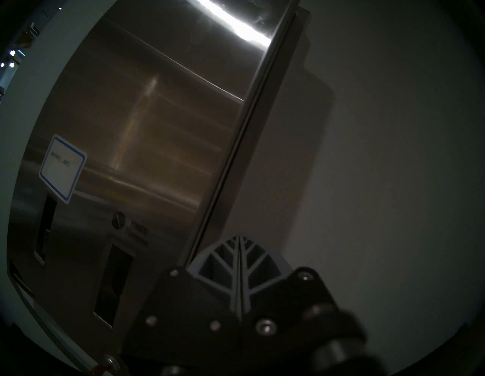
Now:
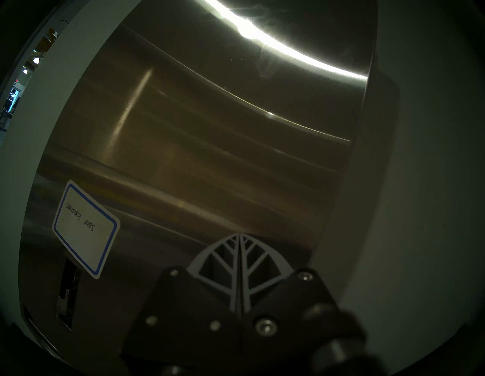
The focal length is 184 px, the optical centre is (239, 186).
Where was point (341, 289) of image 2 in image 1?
[271, 223]
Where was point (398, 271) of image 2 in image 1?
[319, 213]
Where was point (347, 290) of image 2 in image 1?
[276, 224]
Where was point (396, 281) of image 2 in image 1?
[319, 221]
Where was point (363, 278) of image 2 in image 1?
[289, 215]
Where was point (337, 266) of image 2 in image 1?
[267, 205]
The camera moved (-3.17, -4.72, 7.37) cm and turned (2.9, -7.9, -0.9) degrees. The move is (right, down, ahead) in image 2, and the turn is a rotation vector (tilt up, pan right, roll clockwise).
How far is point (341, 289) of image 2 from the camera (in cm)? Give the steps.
In image 1: (271, 223)
Lens distortion: too large to triangulate
Estimated depth ≈ 19.4 cm
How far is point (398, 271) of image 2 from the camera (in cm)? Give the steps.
In image 1: (319, 213)
Lens distortion: too large to triangulate
Estimated depth ≈ 19.5 cm
